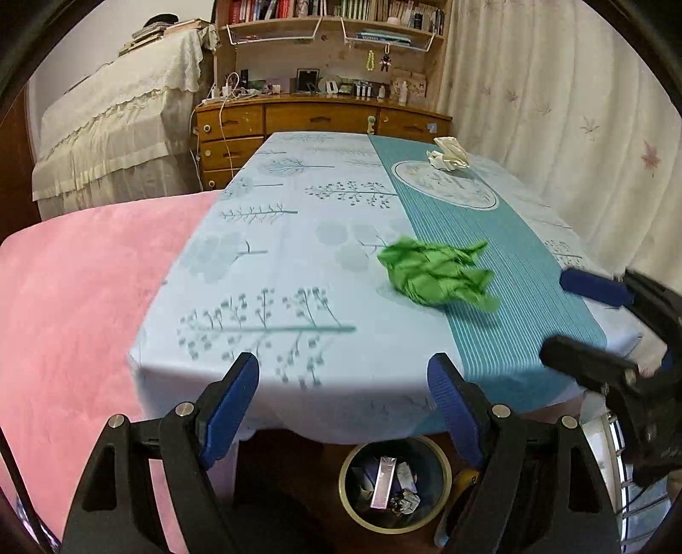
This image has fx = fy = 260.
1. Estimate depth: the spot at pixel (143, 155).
Estimated at 85.3 centimeters.
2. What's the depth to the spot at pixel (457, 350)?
17.1 centimeters or so.
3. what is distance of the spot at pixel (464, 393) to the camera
It's roughly 8.0 centimeters from the lens.
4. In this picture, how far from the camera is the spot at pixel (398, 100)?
117.0 centimeters or so.
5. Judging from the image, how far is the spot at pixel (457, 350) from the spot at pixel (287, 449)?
About 68.2 centimeters apart.
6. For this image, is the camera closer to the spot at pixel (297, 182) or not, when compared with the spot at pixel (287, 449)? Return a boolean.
true
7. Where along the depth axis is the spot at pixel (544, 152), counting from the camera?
That's 47.2 centimeters.
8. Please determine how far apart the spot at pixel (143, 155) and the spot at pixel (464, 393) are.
Estimated: 139.8 centimeters.
